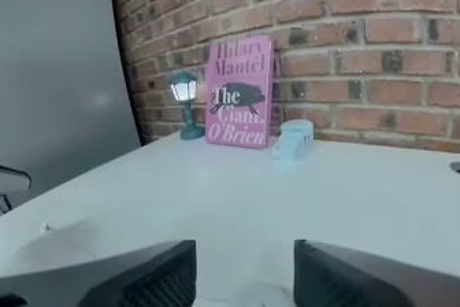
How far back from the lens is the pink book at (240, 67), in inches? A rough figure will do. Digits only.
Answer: 17
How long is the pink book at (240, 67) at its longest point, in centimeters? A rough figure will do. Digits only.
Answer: 24
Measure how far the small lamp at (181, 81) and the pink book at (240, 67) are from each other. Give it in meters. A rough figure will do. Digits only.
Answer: 0.17
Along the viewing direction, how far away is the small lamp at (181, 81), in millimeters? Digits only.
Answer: 509
